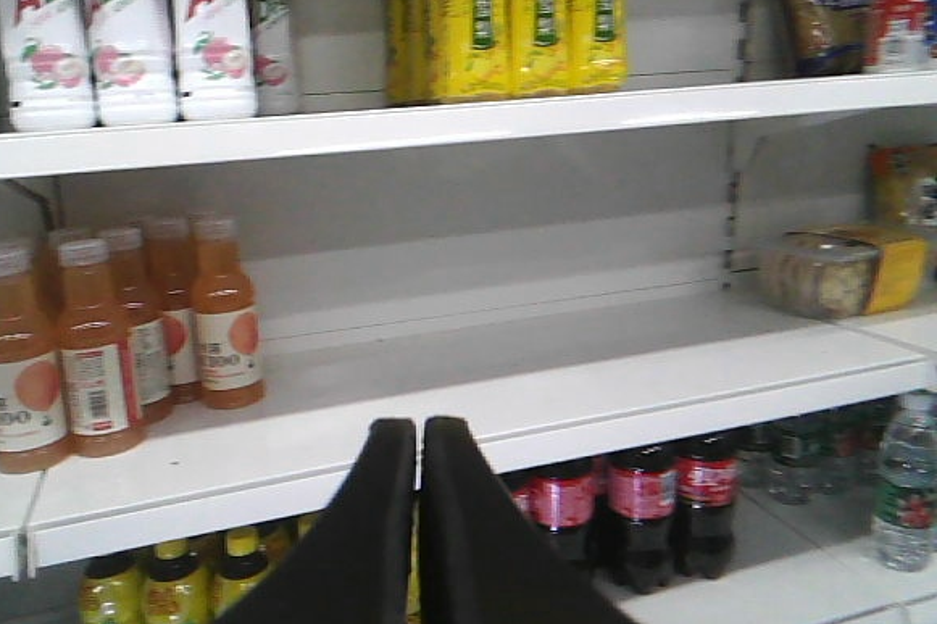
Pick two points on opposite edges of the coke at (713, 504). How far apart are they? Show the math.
True size: about 6.7 cm
Edge pixels: (677, 503), (734, 506)
Apparent size = sqrt((734 - 677)^2 + (506 - 503)^2) = 57 px
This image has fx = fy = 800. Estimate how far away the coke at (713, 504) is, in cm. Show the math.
Distance from the camera = focal length * true size / apparent size = 800 * 6.7 / 57 = 94.0 cm
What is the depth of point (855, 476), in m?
1.182
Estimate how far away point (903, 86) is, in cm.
77.1
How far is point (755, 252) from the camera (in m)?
1.166
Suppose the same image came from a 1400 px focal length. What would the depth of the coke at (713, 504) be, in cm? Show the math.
Distance from the camera = focal length * true size / apparent size = 1400 * 6.7 / 57 = 164.6 cm
